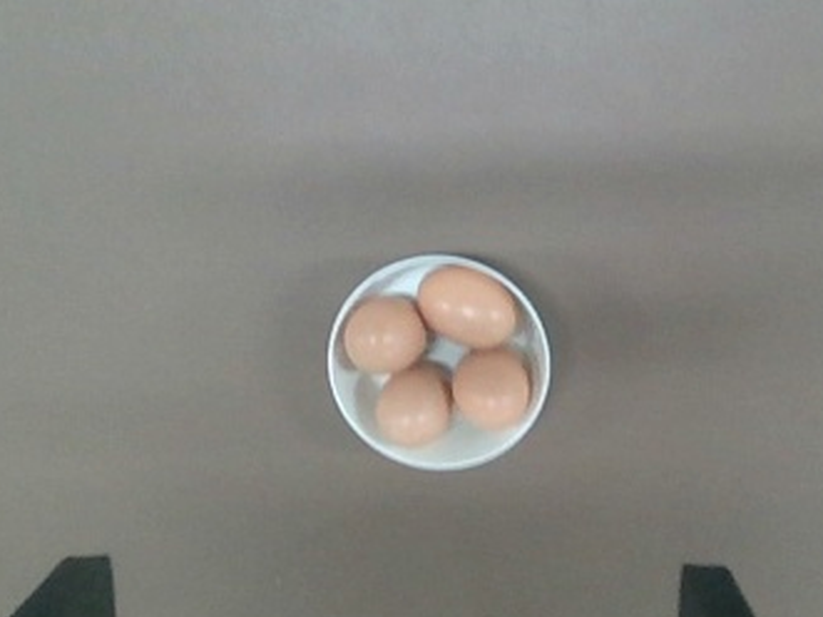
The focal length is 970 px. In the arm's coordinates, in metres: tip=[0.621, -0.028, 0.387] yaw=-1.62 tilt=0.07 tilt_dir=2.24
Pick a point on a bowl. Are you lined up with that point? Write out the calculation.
Bowl: pixel (341, 357)
Where the gripper would land: (480, 228)
Error right in the image ≈ -0.075 m
Error up in the image ≈ -0.065 m
Image right, in the arm's axes = (cos(yaw), sin(yaw)) = (cos(-1.62), sin(-1.62)) = (-0.049, -0.999)
Image up, in the arm's axes = (-sin(yaw), cos(yaw)) = (0.999, -0.049)
Move = error right · image right + error up · image up = -0.075 · (-0.049, -0.999) + (-0.065) · (0.999, -0.049) = (-0.061, 0.078) m
Target = tip + move = (0.621, -0.028) + (-0.061, 0.078) = (0.560, 0.050) m
Distance to move = √((-0.061)² + 0.078²) = 0.099 m
Lined up (within 0.02 m)? 0.099 ≥ 0.02, so no
